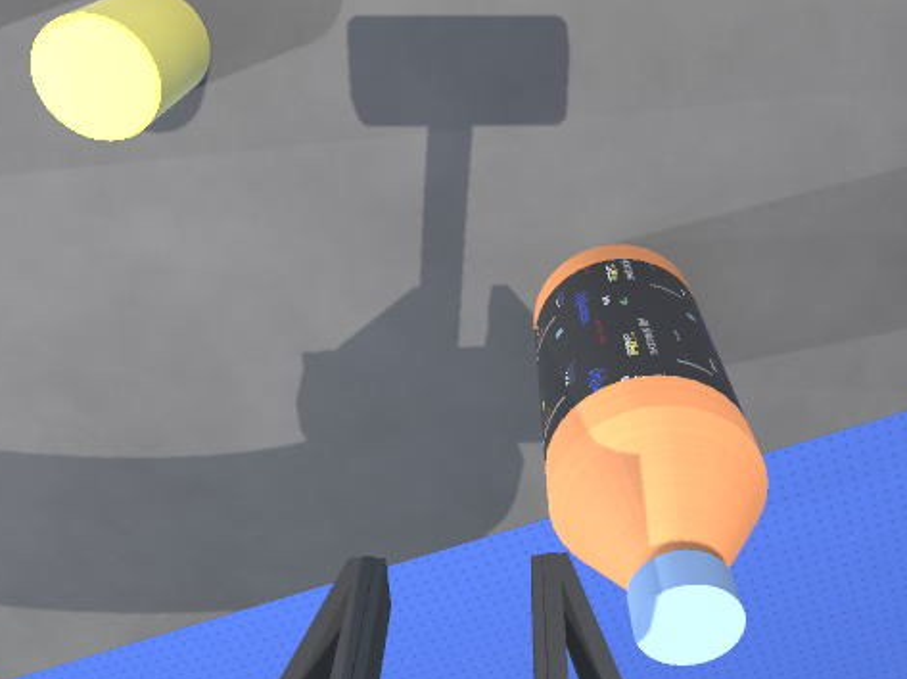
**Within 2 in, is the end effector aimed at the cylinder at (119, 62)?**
No

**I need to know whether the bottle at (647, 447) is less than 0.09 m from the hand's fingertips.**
No

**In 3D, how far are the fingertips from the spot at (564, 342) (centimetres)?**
The fingertips are 18.6 cm from the spot at (564, 342).

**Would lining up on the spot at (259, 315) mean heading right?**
No

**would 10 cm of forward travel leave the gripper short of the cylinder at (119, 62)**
Yes

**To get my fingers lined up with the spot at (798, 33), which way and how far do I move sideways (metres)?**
About 0.116 m to the right, I think.

